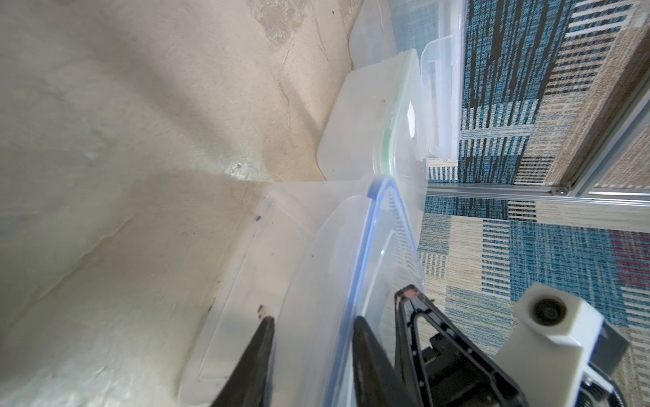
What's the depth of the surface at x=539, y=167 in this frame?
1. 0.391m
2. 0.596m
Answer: 2. 0.596m
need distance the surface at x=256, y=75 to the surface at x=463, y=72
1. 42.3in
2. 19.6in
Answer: 2. 19.6in
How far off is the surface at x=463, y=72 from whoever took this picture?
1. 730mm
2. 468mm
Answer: 2. 468mm
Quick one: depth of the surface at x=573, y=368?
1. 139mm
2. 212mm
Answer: 1. 139mm
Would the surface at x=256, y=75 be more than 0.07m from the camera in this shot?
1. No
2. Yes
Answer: 2. Yes
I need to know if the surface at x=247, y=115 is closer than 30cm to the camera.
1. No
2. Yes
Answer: 2. Yes
